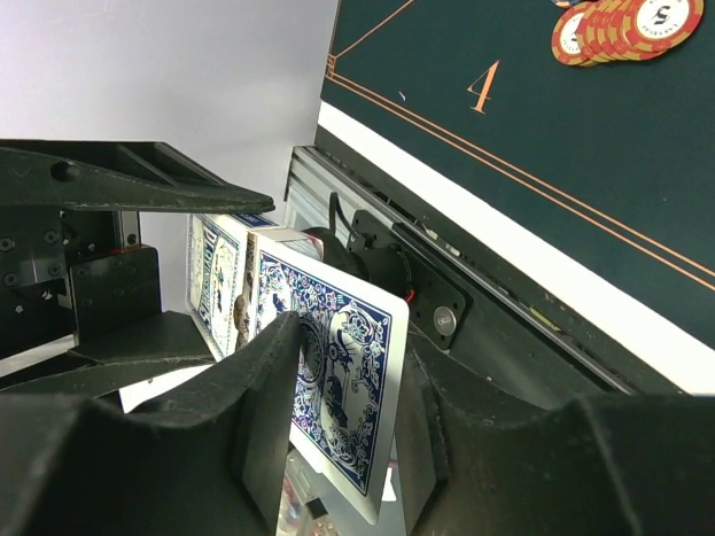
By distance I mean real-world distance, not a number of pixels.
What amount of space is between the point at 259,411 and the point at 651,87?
1.070ft

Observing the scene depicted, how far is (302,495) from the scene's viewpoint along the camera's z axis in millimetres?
790

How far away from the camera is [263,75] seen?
601 mm

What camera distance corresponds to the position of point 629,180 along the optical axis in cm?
30.7

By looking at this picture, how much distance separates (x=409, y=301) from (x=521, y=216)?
160 millimetres

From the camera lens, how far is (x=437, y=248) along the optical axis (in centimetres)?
47.2

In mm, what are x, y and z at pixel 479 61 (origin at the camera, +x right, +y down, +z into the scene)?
(108, -183, 397)

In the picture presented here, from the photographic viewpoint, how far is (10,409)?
33mm

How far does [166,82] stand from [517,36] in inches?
16.10

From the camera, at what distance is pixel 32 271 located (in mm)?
193

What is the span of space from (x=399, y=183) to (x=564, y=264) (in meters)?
0.21

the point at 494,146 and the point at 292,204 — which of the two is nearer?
the point at 494,146

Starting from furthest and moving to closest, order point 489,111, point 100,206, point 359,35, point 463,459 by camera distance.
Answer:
point 359,35 → point 489,111 → point 100,206 → point 463,459

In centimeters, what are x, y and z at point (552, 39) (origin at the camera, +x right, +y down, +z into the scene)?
(14.3, -16.8, 32.8)

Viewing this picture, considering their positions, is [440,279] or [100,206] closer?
[100,206]

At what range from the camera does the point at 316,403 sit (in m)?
0.14

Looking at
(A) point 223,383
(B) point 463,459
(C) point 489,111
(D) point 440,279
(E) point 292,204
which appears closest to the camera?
(B) point 463,459

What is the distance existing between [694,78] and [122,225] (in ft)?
1.12

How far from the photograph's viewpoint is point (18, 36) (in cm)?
44.9

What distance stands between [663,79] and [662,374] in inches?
7.59

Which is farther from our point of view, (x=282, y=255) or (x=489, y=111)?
(x=489, y=111)

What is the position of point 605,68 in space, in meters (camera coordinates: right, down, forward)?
(0.172, -0.138, 0.310)

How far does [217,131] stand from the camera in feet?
2.02
